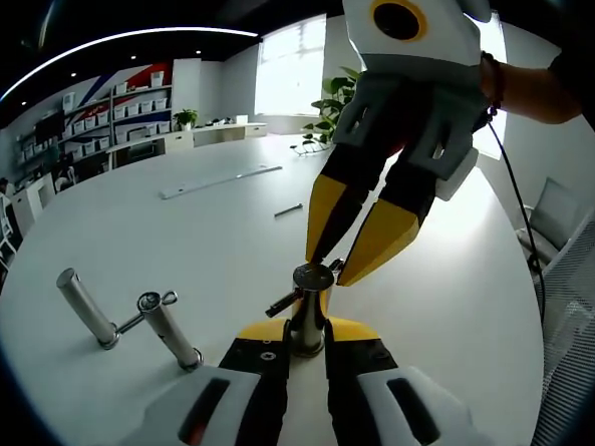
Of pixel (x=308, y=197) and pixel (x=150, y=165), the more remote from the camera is pixel (x=150, y=165).
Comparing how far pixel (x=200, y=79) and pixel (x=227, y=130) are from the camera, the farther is pixel (x=200, y=79).
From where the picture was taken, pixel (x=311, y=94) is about 2.83 m away.
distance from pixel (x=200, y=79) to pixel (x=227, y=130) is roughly 2.43 m
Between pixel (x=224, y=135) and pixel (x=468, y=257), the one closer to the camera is pixel (x=468, y=257).
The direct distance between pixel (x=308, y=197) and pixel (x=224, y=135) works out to 3.63 m.
